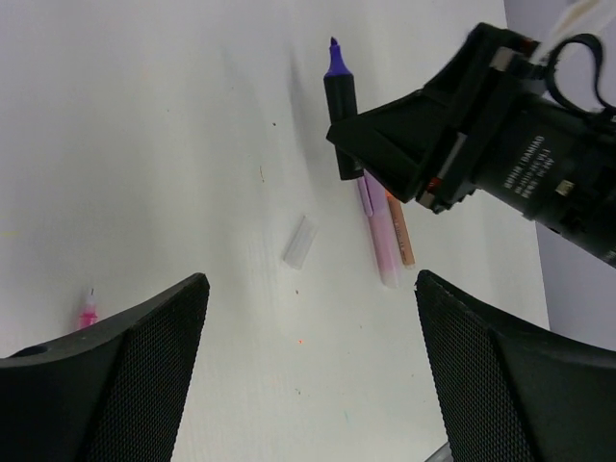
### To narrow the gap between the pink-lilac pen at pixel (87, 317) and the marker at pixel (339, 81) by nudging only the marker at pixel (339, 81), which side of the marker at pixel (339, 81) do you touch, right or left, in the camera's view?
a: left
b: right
b: right

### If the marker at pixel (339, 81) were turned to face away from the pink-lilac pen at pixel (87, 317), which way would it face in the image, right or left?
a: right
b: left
a: right

